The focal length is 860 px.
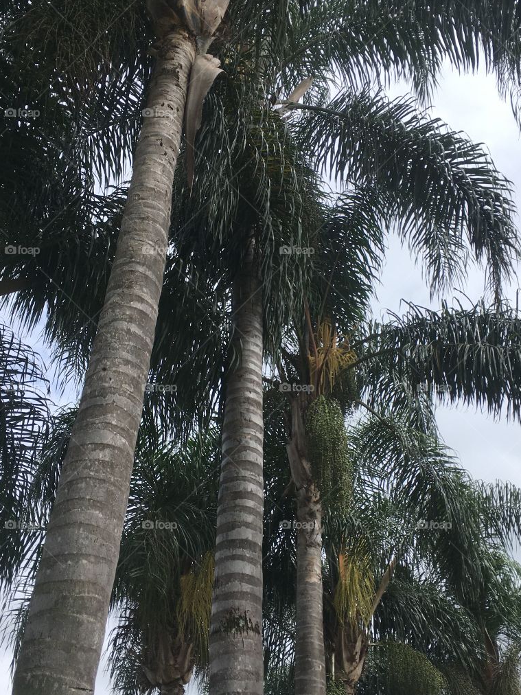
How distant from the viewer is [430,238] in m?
10.1

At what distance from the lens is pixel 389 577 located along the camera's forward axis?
12.4m

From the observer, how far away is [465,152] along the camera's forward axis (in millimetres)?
9768

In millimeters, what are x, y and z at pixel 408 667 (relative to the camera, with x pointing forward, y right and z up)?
(11474, 1994, -4306)

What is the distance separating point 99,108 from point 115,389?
175 inches

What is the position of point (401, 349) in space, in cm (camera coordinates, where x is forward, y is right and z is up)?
(1016, 168, -2)

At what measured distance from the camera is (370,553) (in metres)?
11.1

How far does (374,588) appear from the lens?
11930 millimetres

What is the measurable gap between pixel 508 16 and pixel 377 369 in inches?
192

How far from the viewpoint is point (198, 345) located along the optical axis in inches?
334

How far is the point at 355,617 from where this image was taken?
36.6ft

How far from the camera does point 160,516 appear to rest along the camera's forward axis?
10.7m

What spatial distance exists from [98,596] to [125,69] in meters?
5.42

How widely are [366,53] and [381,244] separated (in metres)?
2.50

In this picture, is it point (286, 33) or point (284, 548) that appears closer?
point (286, 33)

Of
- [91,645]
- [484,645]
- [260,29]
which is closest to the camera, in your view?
[91,645]

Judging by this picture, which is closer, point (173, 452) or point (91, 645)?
point (91, 645)

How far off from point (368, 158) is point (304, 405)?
3.04 metres

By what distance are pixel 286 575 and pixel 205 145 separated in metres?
6.39

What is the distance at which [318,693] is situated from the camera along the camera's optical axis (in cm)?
843

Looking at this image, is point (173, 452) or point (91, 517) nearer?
point (91, 517)

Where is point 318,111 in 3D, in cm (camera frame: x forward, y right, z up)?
(1075, 72, 296)

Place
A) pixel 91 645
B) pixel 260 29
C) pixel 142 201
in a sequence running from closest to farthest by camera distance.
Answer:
1. pixel 91 645
2. pixel 142 201
3. pixel 260 29
